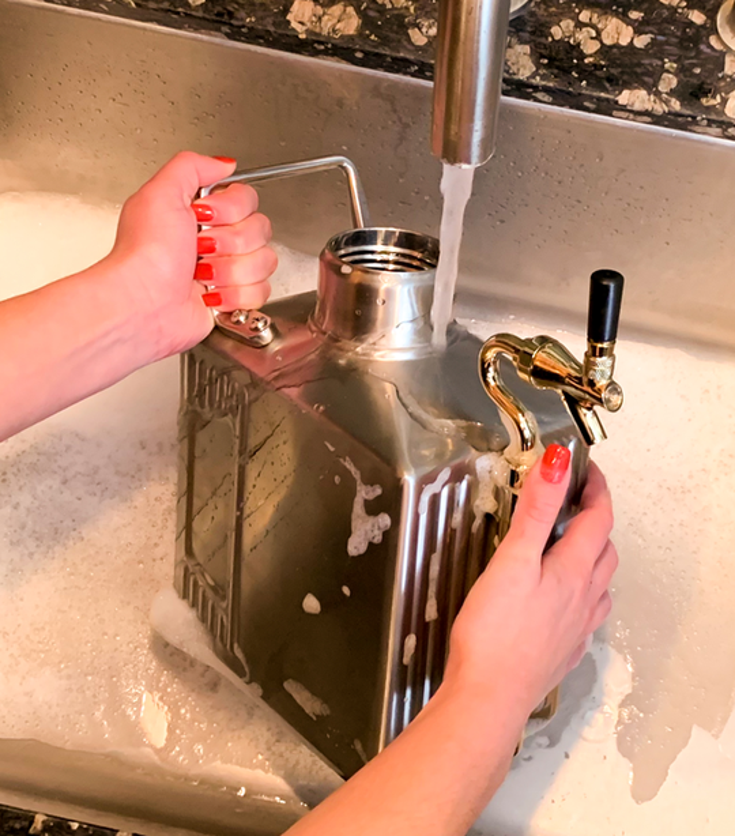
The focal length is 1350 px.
Operator: please estimate depth for the gold tap faucet seen at (561,380)
I need it in millimetres.
Robot: roughly 592 mm
Operator: For the growler handle seen at (361,219) and the stainless steel growler, which is farther from the camera?
Robot: the growler handle
Operator: Q: distance between the surface at (407,194) and the stainless steel growler seen at (361,478) (millimetres)?
Robot: roughly 313 mm
Operator: I need to know: is the tap lever seen at (603,336) nearer the camera than the surface at (361,29) is? Return a boolean.
Robot: true
Operator: Quick one: depth of the surface at (407,194) (millimetres)?
Robot: roughly 885 mm
Operator: How far is the growler handle seen at (361,219) away from the gold tap faucet seen at (561,380) (millimetres)?
Robot: roughly 195 mm
Operator: How far is the surface at (395,473) away from the tap lever seen at (603,336) (millimetres)?
Robot: roughly 111 mm
